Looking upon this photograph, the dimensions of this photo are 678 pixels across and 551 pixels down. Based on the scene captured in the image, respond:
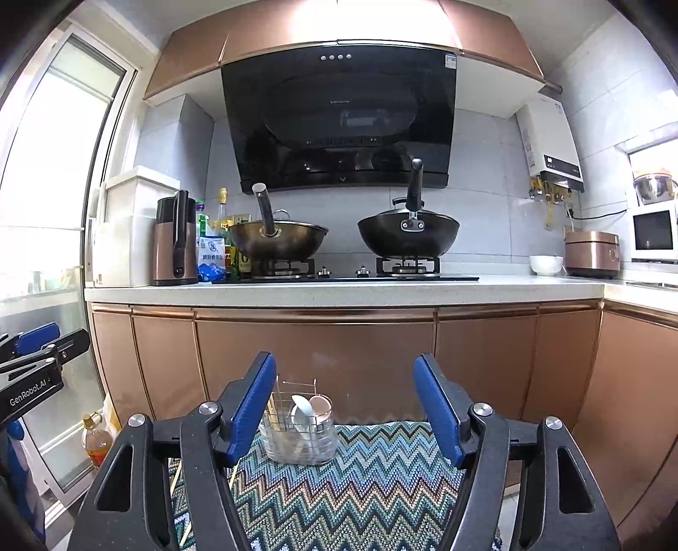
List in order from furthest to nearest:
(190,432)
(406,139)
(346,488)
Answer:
(406,139), (346,488), (190,432)

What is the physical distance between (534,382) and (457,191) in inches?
34.28

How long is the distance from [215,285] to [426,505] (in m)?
0.66

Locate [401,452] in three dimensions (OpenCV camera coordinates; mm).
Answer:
(113, 329, 445)

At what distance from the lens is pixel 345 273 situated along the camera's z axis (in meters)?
1.12

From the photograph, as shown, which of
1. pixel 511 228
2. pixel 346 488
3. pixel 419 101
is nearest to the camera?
pixel 346 488

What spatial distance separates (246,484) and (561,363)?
32.82 inches

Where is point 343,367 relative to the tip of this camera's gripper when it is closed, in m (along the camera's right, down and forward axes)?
(-0.005, 0.135, 0.426)

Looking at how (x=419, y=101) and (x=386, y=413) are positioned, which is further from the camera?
(x=419, y=101)

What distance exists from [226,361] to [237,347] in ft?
0.17

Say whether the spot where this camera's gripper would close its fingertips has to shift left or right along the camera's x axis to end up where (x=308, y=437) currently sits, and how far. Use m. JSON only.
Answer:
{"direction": "left", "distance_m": 0.068}

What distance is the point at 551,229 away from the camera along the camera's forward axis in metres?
1.04

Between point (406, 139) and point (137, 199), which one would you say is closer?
point (137, 199)

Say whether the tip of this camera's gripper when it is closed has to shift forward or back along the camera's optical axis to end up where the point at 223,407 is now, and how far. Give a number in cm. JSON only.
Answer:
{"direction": "back", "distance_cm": 5.2}

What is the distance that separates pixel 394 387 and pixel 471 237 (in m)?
0.83

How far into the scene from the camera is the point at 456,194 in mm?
1060

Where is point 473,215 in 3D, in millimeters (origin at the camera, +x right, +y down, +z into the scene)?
(589, -334, 1066)

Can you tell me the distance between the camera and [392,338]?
21.43 inches

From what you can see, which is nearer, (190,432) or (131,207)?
(190,432)

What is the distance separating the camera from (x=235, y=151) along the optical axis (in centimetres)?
90.8

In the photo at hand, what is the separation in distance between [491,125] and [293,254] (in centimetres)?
120.2

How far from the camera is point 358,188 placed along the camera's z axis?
1.08m

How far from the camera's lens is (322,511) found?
0.30 meters

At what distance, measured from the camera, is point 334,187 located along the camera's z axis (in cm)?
108.5

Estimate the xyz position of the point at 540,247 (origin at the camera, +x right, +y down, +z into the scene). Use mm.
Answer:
(997, -212, 1054)

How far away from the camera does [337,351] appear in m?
0.55

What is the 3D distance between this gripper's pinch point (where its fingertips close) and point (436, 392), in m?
0.05
